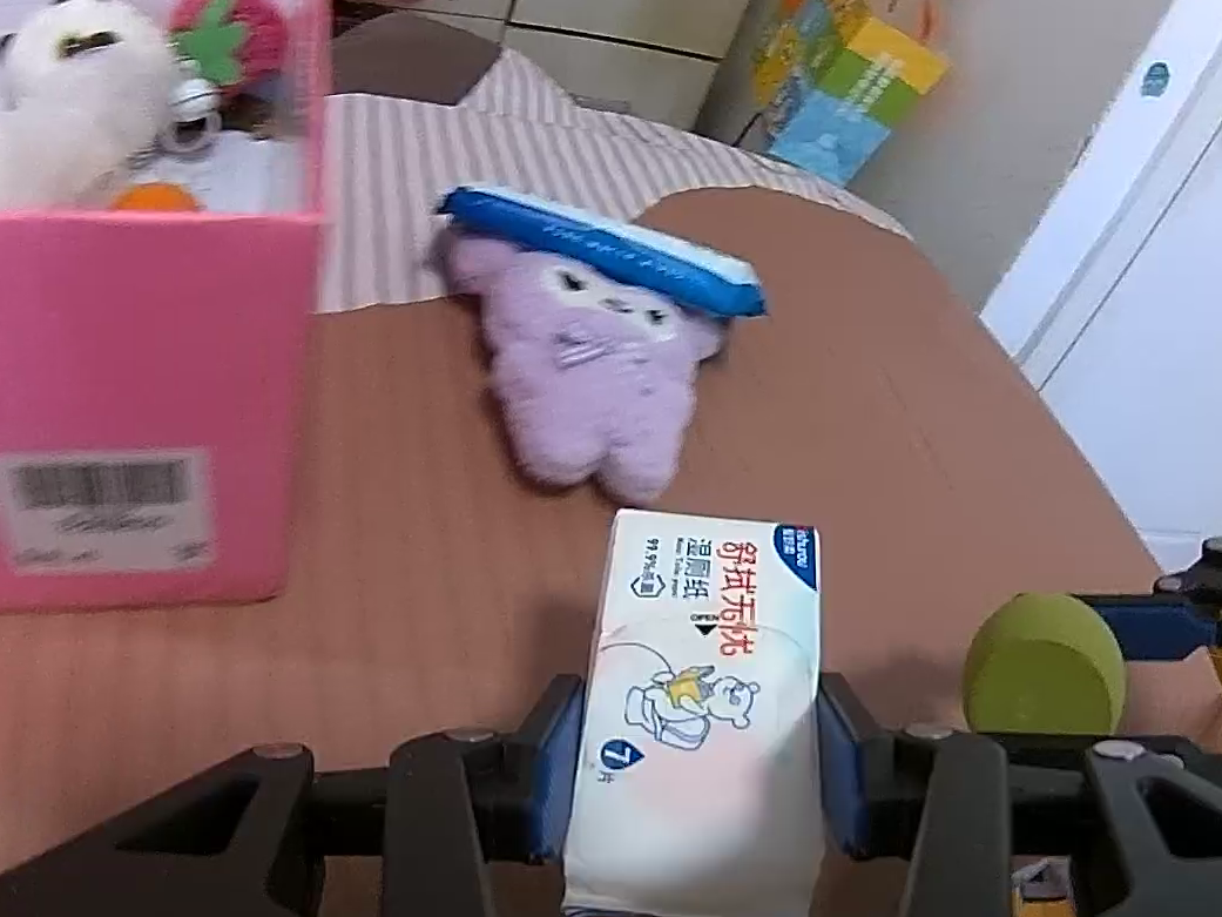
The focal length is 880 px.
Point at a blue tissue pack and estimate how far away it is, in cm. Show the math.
Position in the image: (605, 247)
Endpoints: (446, 192), (765, 303)
Apparent span = sqrt((765 - 446)^2 + (303 - 192)^2) = 338 px
Real span ≈ 11.9 cm
Depth = focal length * real span / apparent span = 880 * 11.9 / 338 = 31.0 cm
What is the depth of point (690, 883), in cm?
12.8
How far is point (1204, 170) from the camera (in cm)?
73.6
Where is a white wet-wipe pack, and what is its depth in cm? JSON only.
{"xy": [706, 692], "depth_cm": 14.8}
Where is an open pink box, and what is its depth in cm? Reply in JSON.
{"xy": [35, 386], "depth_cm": 12.5}
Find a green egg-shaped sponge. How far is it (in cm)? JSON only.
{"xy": [1042, 666], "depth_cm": 18.0}
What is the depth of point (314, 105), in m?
0.16
